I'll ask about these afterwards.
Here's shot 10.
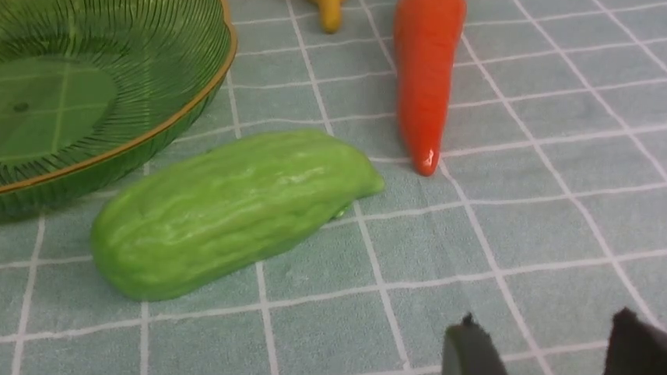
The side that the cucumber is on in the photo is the left.
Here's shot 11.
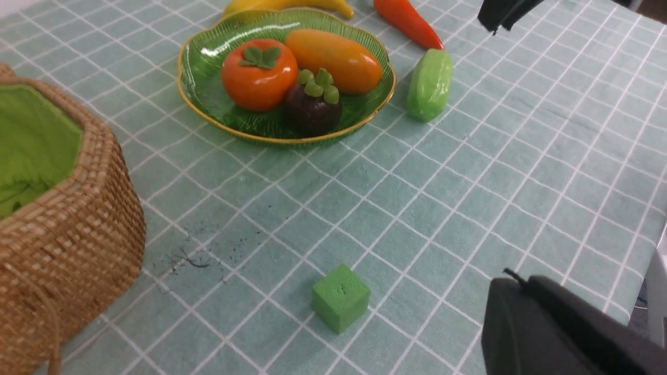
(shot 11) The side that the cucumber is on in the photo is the right.
